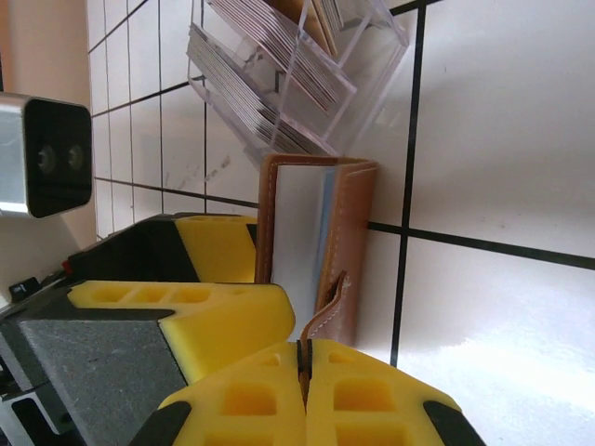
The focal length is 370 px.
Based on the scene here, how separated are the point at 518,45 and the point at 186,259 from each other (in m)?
0.177

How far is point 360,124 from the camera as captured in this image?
18.7 centimetres

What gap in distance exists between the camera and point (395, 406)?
6.2cm

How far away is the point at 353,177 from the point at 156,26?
0.336 meters

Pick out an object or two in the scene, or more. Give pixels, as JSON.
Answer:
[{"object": "narrow strap", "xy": [334, 302]}]

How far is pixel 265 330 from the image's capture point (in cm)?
11.0

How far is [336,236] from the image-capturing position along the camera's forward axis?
14.5cm

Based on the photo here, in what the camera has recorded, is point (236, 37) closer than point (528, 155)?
No

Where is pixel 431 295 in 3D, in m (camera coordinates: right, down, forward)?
(0.060, 0.030, 0.164)

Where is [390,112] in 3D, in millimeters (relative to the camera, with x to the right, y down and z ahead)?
(44, -54, 172)

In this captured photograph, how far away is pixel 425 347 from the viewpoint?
0.552 feet

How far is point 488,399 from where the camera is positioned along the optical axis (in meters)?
0.147

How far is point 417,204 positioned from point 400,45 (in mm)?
73

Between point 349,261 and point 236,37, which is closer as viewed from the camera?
point 349,261

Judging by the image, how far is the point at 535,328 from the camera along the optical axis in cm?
13.3

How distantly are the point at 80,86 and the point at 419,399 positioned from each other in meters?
0.753

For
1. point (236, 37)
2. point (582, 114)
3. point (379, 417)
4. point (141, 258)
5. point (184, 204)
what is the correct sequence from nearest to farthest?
point (379, 417), point (582, 114), point (141, 258), point (236, 37), point (184, 204)

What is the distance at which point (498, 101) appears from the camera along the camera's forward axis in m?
0.136
